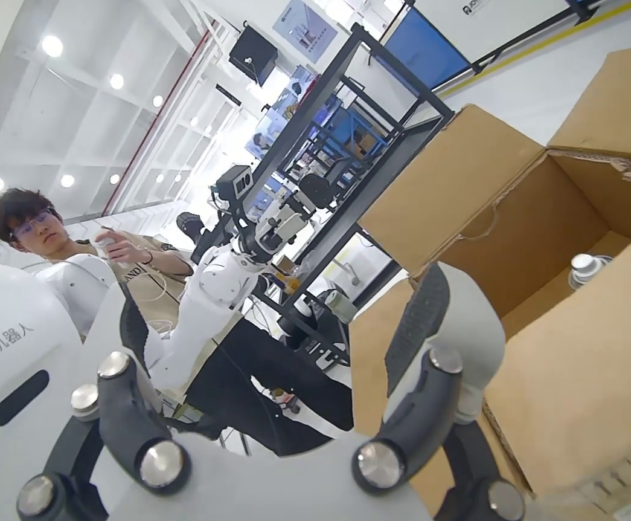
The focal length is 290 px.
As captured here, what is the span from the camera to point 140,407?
6.6 cm

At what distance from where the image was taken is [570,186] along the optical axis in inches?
14.93

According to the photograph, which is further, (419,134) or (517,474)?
(419,134)

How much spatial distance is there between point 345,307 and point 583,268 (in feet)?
3.10

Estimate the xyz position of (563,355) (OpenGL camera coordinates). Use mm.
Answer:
(179, -69, -218)

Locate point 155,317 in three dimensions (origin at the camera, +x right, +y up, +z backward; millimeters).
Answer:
(-493, -183, -851)

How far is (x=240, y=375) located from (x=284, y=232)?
0.72 metres

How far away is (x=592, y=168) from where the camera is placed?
0.995 feet

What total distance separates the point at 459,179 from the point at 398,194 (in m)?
0.09

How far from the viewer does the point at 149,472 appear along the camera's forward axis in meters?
0.05

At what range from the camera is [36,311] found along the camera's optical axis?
0.988 feet

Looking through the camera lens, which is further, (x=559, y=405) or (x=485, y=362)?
(x=559, y=405)

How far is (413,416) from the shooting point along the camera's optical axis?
0.07 metres

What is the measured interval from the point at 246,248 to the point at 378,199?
0.734 ft

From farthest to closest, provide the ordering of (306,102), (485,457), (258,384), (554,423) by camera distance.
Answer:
(258,384) > (306,102) > (554,423) > (485,457)

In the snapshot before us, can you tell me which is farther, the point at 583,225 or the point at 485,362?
the point at 583,225

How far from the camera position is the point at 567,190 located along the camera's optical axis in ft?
1.25

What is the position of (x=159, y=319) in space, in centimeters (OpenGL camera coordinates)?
(-48.3, -19.1, -85.5)

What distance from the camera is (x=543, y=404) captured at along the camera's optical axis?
0.21m

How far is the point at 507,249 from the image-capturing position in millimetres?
427

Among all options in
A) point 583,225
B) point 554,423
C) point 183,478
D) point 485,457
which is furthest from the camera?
point 583,225

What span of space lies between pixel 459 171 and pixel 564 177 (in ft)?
0.39

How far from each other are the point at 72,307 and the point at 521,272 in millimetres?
684
